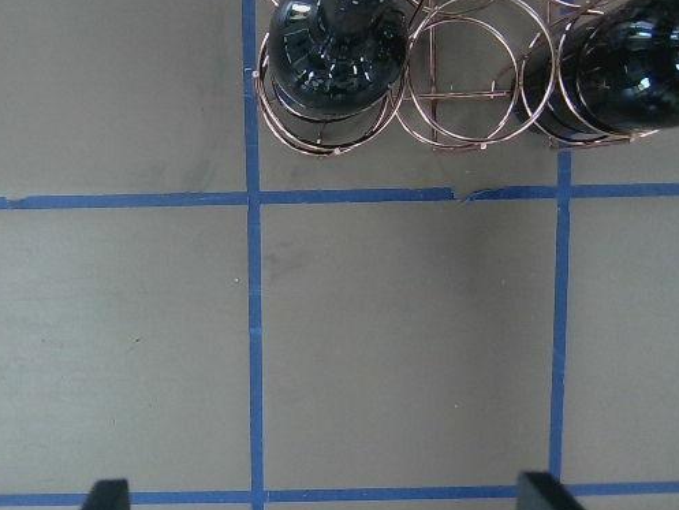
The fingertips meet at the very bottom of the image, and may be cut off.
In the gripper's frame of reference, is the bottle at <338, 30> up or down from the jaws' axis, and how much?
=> It's 14.5 cm up.
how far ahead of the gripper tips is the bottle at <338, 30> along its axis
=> That'd be 12.8 cm.
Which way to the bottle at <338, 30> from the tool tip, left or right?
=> I'd say right.
